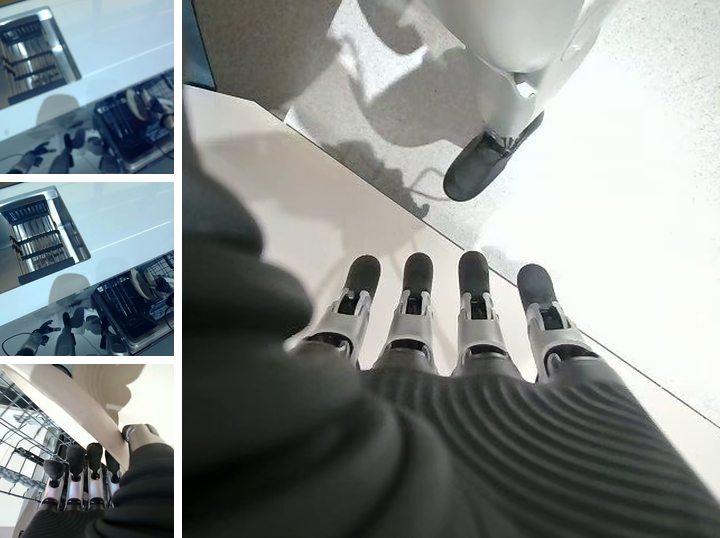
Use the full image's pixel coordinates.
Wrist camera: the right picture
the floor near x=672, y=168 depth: 20.0in
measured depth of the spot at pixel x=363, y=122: 20.3in
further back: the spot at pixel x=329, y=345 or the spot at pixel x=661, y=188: The spot at pixel x=661, y=188
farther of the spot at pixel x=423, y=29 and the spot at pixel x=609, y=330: The spot at pixel x=609, y=330
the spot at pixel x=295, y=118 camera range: 20.5in
